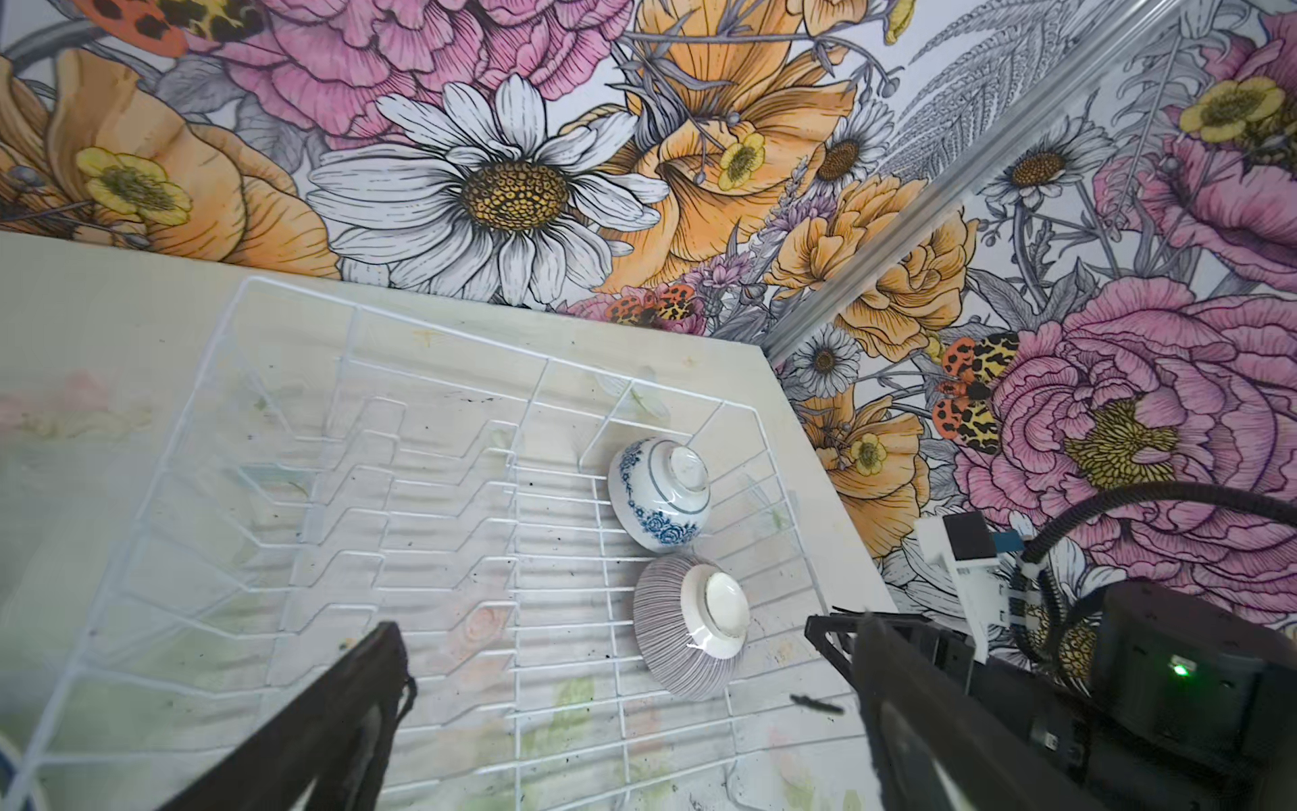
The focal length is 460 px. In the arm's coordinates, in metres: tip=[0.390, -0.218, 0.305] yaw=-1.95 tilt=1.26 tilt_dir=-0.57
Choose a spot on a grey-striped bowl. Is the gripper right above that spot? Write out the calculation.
Grey-striped bowl: pixel (690, 624)
Where the gripper would land: (383, 782)
Error right in the image ≈ 0.187 m
Error up in the image ≈ 0.092 m
Image right, in the arm's axes = (cos(yaw), sin(yaw)) = (cos(-1.95), sin(-1.95)) = (-0.370, -0.929)
Image up, in the arm's axes = (-sin(yaw), cos(yaw)) = (0.929, -0.370)
Move = error right · image right + error up · image up = 0.187 · (-0.370, -0.929) + 0.092 · (0.929, -0.370) = (0.016, -0.208) m
Goal = tip + move = (0.390, -0.218) + (0.016, -0.208) = (0.406, -0.426) m
Length of the move = √(0.016² + (-0.208)²) = 0.209 m
Lined up (within 0.02 m)? 0.209 ≥ 0.02, so no
